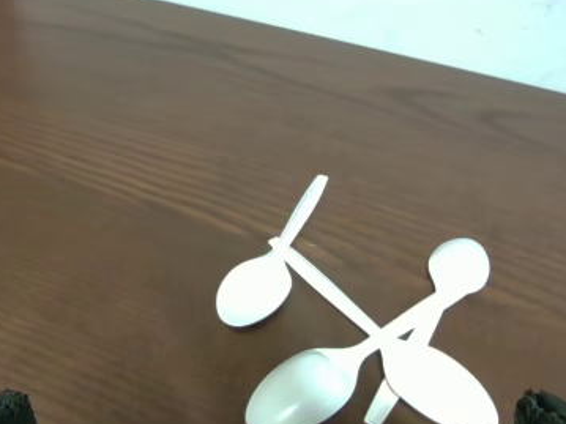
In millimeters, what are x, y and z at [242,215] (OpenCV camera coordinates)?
(-28, 3, 349)

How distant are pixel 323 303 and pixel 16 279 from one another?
17.7cm

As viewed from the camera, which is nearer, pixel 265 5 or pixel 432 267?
pixel 432 267

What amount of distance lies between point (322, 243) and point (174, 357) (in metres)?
0.126

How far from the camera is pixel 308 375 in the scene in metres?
0.252

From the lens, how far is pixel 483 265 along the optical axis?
1.110 ft

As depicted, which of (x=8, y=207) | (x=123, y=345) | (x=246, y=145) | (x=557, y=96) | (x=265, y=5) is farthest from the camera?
(x=265, y=5)

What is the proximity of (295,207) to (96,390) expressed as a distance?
0.594ft

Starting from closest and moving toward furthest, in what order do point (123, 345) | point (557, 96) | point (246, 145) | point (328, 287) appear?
point (123, 345) → point (328, 287) → point (246, 145) → point (557, 96)

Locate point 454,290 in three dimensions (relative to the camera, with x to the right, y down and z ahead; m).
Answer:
(0.104, 0.048, 0.312)

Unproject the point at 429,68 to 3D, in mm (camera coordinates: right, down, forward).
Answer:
(157, -154, 563)

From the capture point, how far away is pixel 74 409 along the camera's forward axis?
0.233 meters

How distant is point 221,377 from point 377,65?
0.402 meters

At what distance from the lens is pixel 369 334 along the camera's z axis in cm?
28.2

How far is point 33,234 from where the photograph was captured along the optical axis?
0.313 meters

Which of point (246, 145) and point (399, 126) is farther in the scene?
point (399, 126)

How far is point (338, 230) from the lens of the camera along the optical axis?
1.148ft

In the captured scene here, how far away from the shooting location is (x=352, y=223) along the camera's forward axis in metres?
0.358

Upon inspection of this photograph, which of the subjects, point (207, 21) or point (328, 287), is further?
point (207, 21)

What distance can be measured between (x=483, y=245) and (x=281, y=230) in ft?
0.462

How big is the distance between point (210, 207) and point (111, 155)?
9.3 cm

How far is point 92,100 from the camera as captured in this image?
0.436 m

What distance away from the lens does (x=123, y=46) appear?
1.705 ft
